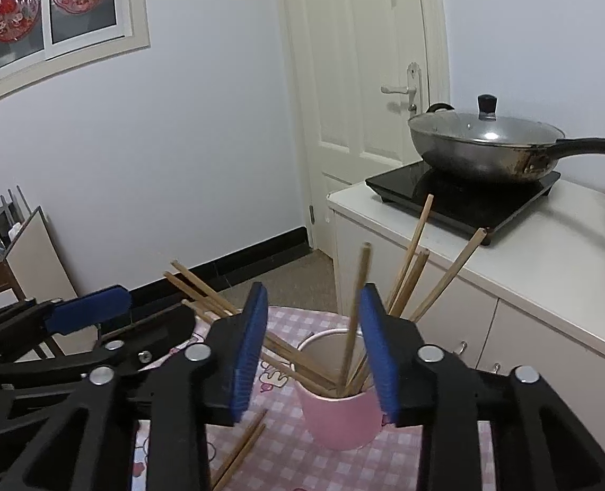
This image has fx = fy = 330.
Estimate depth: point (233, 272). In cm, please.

It's roughly 184.1 cm from the lens.

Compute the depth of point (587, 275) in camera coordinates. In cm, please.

Depth: 32.3 cm.

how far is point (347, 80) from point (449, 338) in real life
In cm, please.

Just about 105.7 cm.

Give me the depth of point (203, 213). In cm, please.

Around 163.1 cm.

